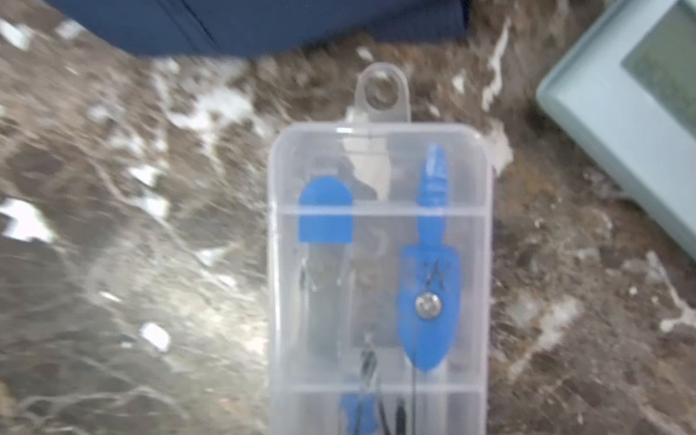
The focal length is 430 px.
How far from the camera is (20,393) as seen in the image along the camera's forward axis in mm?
143

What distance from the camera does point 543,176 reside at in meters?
0.122

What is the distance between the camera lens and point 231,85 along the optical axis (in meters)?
0.133

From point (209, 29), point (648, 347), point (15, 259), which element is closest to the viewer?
point (209, 29)

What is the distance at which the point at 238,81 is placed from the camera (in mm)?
132

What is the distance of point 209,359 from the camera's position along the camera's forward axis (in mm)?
135

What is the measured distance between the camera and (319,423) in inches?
3.15

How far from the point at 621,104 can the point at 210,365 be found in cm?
13.4

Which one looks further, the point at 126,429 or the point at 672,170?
the point at 126,429

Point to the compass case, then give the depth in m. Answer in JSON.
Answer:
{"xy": [380, 300], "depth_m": 0.079}

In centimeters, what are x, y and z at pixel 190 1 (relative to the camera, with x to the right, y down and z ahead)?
(-3.2, -4.1, 8.9)

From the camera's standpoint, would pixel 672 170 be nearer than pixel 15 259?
Yes

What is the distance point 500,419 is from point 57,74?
0.551 feet

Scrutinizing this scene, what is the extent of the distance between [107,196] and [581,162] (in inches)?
5.66

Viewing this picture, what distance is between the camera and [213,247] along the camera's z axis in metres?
0.134

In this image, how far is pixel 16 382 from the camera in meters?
0.143

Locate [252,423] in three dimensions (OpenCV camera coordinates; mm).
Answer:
(-28, 58, 133)

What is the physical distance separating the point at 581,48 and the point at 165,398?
0.502 feet
